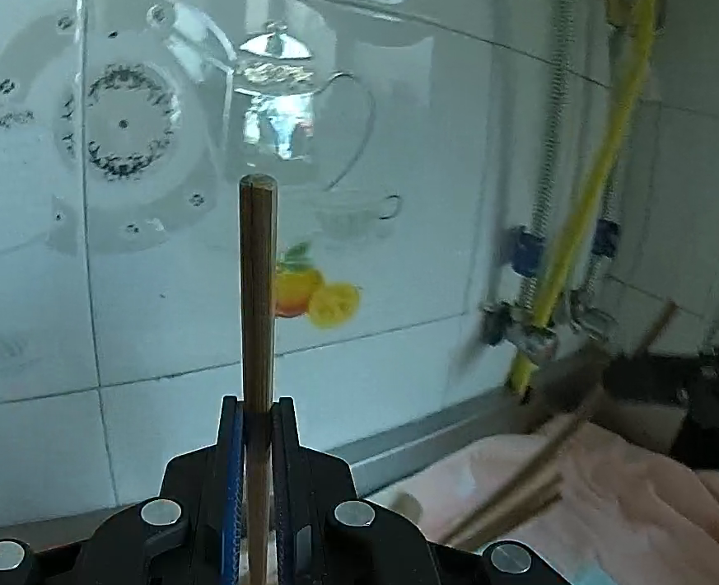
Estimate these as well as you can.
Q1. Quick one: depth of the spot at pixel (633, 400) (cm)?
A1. 19

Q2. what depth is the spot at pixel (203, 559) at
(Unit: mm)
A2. 66

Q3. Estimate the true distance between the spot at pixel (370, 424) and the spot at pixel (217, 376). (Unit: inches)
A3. 7

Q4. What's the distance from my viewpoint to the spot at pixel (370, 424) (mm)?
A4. 456

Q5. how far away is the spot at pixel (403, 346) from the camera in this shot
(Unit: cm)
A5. 44

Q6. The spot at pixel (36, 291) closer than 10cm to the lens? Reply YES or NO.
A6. NO.

